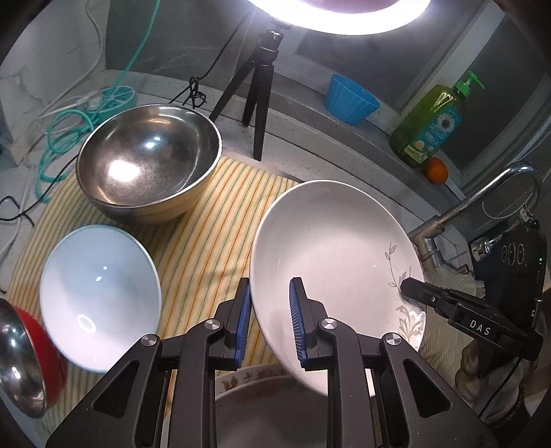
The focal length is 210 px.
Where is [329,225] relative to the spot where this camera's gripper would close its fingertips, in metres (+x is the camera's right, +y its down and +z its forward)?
(0.052, -0.038, 0.057)

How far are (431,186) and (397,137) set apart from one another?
155 mm

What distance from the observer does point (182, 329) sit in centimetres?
16.2

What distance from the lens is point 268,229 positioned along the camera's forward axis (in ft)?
0.464

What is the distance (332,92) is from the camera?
0.331m

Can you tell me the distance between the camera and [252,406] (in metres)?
0.132

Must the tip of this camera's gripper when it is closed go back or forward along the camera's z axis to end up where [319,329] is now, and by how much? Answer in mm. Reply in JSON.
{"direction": "back", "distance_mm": 54}

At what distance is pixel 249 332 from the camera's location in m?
0.184

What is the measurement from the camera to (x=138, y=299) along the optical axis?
143 mm

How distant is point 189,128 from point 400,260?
0.266 meters

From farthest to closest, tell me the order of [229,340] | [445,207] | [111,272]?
[445,207] → [111,272] → [229,340]

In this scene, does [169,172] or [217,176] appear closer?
[169,172]

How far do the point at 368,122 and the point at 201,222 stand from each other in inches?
17.43

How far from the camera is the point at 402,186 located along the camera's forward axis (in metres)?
0.419

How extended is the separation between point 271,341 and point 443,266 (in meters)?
0.449

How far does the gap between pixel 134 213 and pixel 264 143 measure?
29.7 cm

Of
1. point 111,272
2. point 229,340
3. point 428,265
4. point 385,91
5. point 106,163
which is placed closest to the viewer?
point 229,340

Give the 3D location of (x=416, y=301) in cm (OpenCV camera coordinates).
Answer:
(14.8, 7.5, 17.0)

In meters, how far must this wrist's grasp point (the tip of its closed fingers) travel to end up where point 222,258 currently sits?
0.092

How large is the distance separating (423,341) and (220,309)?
35.3 cm

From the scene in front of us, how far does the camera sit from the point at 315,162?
0.400 metres

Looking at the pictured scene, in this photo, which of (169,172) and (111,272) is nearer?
(111,272)

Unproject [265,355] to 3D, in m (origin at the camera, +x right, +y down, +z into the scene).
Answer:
(-0.006, 0.122, 0.177)

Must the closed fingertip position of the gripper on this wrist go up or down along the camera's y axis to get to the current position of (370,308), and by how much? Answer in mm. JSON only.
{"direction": "down", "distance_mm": 40}

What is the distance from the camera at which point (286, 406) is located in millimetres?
141

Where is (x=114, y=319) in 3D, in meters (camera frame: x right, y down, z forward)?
(-0.140, 0.080, 0.136)
